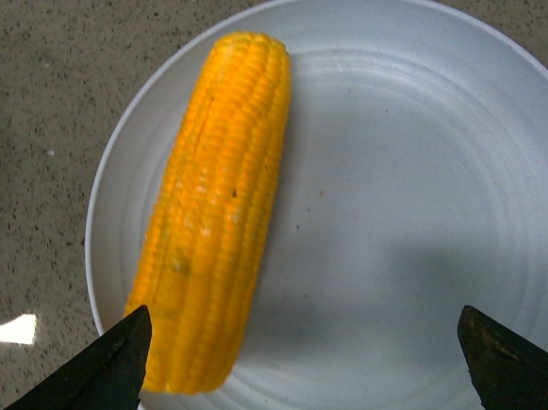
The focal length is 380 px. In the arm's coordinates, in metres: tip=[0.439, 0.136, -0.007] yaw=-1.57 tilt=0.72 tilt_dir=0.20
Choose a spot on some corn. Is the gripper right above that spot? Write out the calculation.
Corn: at (207, 228)
Spot straight below the gripper: (308, 307)
Offset right in the picture ≈ -0.035 m
Offset up in the picture ≈ 0.029 m
Picture right, in the arm's axes = (cos(yaw), sin(yaw)) = (cos(-1.57), sin(-1.57)) = (0.001, -1.000)
Picture up, in the arm's axes = (-sin(yaw), cos(yaw)) = (1.000, 0.001)
Move = offset right · picture right + offset up · picture up = -0.035 · (0.001, -1.000) + 0.029 · (1.000, 0.001) = (0.029, 0.035) m
Target = tip + move = (0.439, 0.136) + (0.029, 0.035) = (0.468, 0.171) m
Distance to move = √(0.029² + 0.035²) = 0.045 m
Lined up (within 0.02 m)? 0.045 ≥ 0.02, so no
